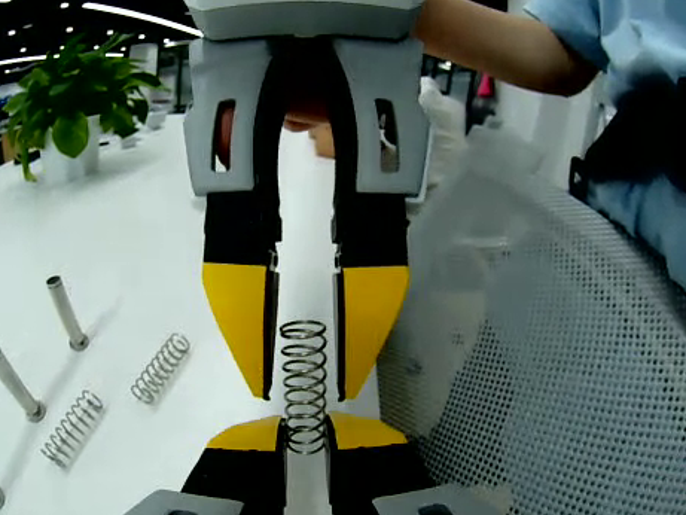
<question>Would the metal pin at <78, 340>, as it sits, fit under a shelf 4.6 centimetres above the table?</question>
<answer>no</answer>
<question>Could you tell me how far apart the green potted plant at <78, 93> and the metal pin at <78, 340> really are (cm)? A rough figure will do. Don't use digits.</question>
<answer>forty-seven centimetres</answer>
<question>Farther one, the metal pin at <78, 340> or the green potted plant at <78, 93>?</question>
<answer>the green potted plant</answer>
